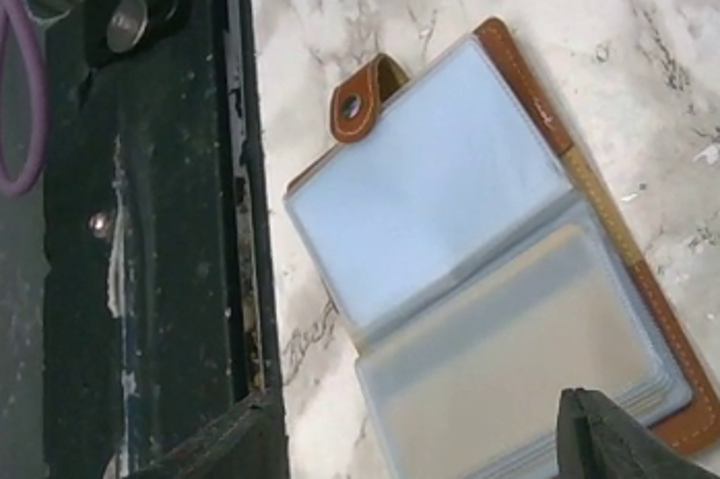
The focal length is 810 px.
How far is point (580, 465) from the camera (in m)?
0.138
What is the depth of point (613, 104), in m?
0.258
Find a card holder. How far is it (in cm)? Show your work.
Pixel: (487, 174)
Opposite edges: (358, 345), (617, 213)
Apparent size = √((617 - 358)² + (345 - 213)²) = 291 px
Real size ≈ 9.9 cm
Distance = focal length × real size / apparent size = 810 × 9.9 / 291 = 27.6 cm
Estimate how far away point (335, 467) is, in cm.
29.3
